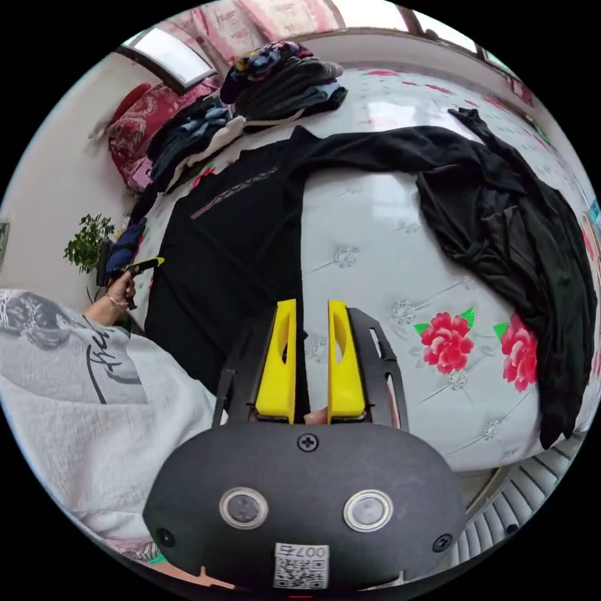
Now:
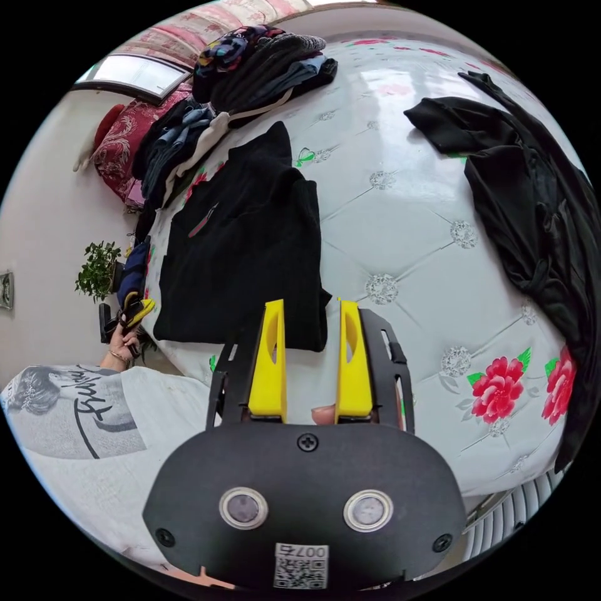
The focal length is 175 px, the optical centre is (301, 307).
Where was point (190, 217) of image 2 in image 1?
[195, 202]
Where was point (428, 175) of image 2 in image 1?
[390, 186]
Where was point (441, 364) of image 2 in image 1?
[389, 313]
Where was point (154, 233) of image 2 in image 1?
[151, 216]
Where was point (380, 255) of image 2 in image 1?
[345, 235]
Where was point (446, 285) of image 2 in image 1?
[393, 256]
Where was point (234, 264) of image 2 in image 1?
[232, 238]
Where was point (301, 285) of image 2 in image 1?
[285, 253]
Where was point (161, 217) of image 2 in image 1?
[161, 201]
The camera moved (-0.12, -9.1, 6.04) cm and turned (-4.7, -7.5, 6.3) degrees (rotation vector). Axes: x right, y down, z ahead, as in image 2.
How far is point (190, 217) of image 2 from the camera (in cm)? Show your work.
Match in image 1: (195, 202)
Lens distortion: too large to triangulate
Depth ≈ 45.8 cm
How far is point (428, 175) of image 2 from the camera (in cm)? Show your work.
Match in image 1: (390, 186)
Lens distortion: too large to triangulate
Depth ≈ 16.4 cm
